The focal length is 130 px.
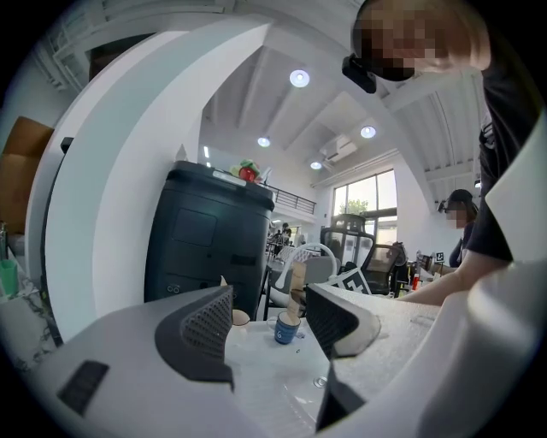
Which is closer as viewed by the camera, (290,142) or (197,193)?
(197,193)

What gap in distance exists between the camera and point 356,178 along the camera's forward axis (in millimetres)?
5137

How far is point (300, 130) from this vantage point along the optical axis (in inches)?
188.11

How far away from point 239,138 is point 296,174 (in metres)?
3.28

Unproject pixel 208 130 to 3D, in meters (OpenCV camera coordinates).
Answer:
(-2.963, -4.085, 4.843)

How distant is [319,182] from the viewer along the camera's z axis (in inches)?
249.80

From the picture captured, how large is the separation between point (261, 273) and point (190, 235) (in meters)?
0.37

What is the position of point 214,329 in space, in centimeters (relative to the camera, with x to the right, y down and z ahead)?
(-3.7, 6.9, 6.2)

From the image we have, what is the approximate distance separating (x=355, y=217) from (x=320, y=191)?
21.103ft

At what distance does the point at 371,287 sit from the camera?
1.20 meters

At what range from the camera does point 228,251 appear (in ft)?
1.63

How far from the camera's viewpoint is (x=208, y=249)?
459 mm

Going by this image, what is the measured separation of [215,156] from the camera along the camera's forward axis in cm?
537.6

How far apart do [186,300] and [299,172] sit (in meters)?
7.03

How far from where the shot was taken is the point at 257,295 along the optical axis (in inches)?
22.79

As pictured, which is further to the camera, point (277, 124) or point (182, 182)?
point (277, 124)

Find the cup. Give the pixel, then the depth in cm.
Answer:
(285, 328), 33.0 cm

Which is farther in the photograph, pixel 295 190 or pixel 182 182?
pixel 295 190
